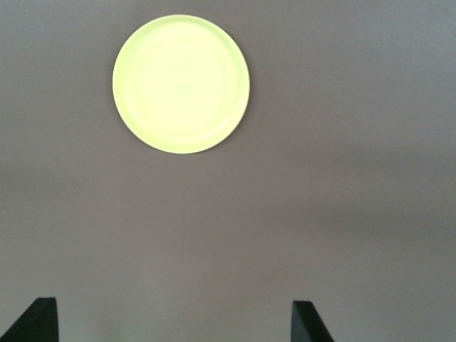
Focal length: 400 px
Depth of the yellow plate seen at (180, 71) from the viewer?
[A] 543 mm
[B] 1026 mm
[A] 543 mm
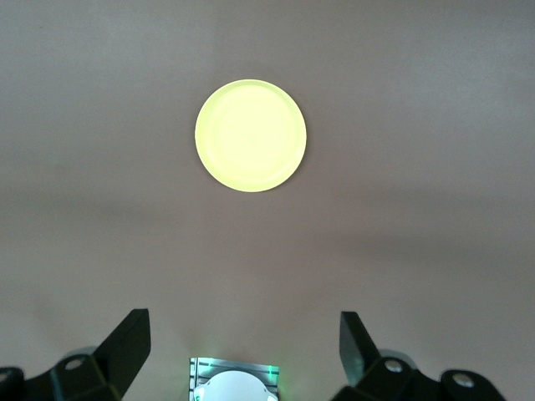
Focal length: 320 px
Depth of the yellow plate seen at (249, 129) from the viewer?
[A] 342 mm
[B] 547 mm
[B] 547 mm
